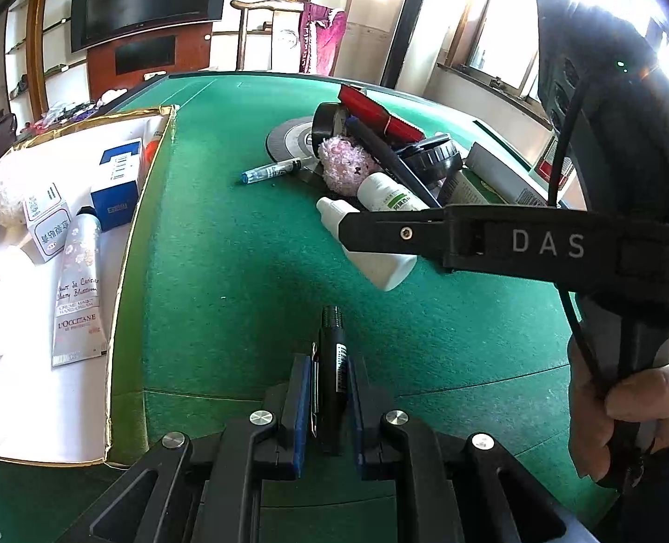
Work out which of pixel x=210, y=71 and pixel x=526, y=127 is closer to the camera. pixel x=210, y=71
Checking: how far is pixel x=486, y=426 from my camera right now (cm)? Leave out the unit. 11.8
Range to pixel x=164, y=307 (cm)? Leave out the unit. 12.7
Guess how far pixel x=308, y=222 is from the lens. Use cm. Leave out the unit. 19.3
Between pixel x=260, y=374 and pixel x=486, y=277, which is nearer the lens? pixel x=260, y=374
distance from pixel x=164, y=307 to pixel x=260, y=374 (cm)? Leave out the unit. 6.2
